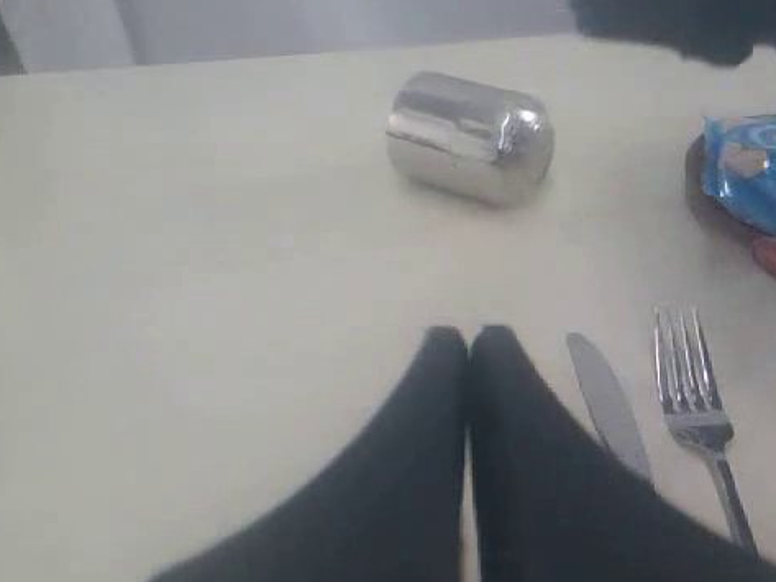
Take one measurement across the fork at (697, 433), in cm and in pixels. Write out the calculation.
Actual span: about 2.4 cm
Opposite edges: (676, 440), (730, 423)
Apparent span = sqrt((730 - 676)^2 + (440 - 423)^2) = 57 px
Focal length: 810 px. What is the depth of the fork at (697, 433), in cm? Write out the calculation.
Distance = focal length * actual span / apparent span = 810 * 2.4 / 57 = 34.1 cm
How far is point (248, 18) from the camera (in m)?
0.798
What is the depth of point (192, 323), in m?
0.408
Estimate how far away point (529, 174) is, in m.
0.476
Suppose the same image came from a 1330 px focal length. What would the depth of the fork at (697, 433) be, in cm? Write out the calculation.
Distance = focal length * actual span / apparent span = 1330 * 2.4 / 57 = 56.0 cm
